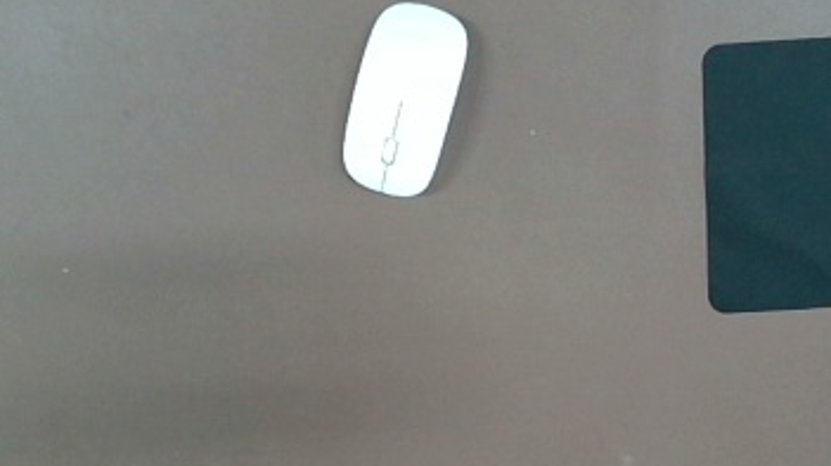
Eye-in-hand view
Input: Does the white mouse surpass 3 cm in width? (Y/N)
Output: Y
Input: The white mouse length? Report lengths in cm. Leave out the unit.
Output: 11.2
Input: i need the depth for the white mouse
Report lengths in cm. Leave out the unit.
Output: 53.4
